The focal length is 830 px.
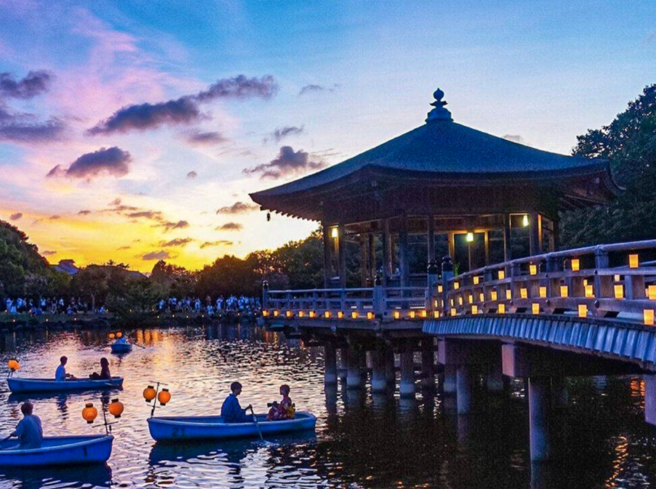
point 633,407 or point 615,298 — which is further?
point 633,407

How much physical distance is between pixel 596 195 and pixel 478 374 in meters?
9.27

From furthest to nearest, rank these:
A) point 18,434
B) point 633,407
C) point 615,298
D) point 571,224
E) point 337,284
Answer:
point 571,224 > point 337,284 > point 633,407 > point 18,434 > point 615,298

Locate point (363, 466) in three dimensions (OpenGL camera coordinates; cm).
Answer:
(94, -584, -2184)

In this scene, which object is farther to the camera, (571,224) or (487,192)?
(571,224)

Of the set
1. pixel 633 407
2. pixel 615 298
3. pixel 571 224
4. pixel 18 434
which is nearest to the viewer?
pixel 615 298

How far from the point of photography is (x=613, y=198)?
37.4 metres

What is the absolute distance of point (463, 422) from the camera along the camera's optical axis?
26.2 m

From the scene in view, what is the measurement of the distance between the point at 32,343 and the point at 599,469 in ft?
195

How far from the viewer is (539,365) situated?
19188 mm

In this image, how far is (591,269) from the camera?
14719 mm

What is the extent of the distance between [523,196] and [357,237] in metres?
10.2

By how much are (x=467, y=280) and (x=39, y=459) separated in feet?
44.1

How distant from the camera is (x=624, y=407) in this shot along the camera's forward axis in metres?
28.5

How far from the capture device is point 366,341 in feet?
107

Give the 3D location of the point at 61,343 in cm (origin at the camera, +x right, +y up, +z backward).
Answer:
(-2274, -843, -7088)

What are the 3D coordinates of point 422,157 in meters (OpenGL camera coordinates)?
(3.74, 3.42, -32.84)

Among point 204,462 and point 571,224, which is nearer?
point 204,462

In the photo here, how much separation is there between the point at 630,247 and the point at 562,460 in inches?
371

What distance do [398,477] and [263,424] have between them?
6094mm

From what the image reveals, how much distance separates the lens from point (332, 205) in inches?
1385

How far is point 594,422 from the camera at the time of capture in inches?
1024

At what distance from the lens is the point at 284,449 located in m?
24.2
